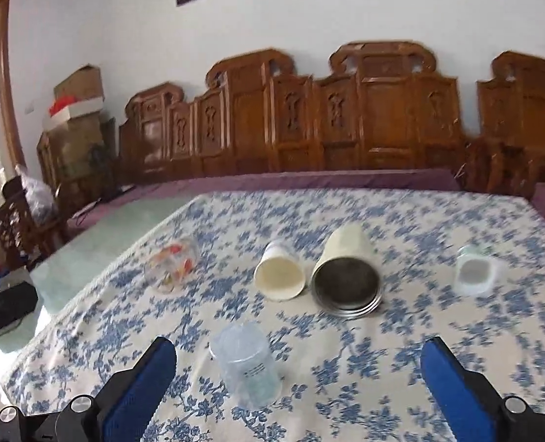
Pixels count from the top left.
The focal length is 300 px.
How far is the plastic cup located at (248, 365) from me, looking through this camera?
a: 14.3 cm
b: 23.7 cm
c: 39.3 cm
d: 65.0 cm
b
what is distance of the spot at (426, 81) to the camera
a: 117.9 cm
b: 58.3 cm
a
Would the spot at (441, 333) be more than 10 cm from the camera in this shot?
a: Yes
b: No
a
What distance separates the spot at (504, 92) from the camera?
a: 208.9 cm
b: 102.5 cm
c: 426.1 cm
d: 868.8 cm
b
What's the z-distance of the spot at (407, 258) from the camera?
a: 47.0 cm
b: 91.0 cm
a
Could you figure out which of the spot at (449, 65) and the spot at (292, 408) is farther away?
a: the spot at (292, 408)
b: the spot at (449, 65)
b
